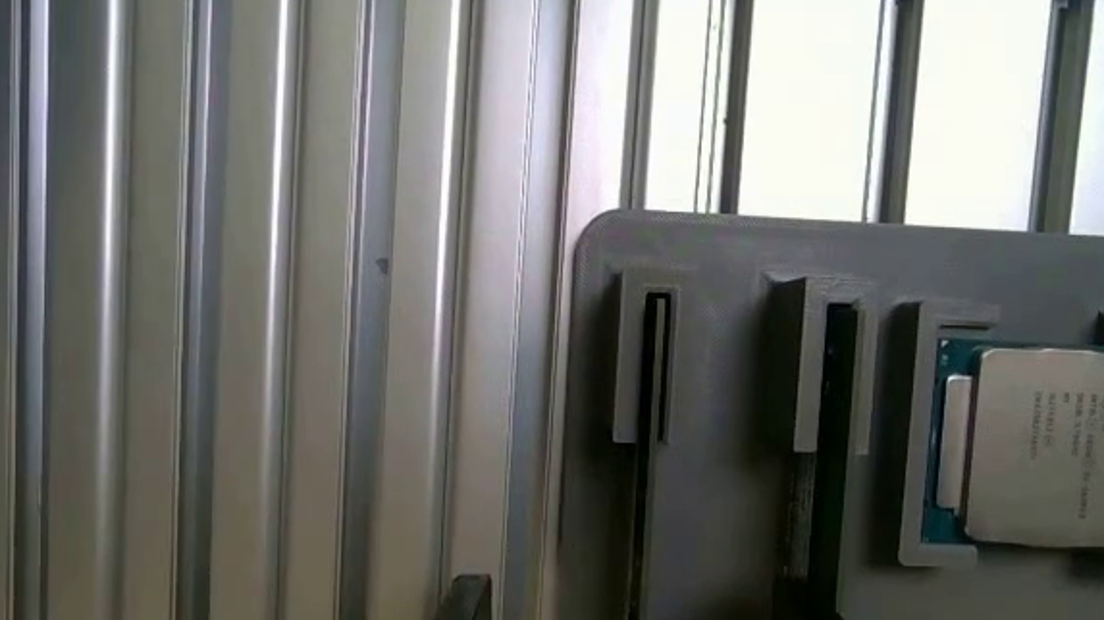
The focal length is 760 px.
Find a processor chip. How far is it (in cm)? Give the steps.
Pixel: (1060, 414)
Edge pixels: (1046, 546), (1065, 351)
Size in the image = sqrt((1065 - 1046)**2 + (546 - 351)**2) = 196 px
Real size ~ 4.2 cm
Distance from the camera = focal length * real size / size in the image = 760 * 4.2 / 196 = 16.3 cm
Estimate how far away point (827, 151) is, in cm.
17.6
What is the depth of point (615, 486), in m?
0.178
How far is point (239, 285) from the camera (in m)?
0.179
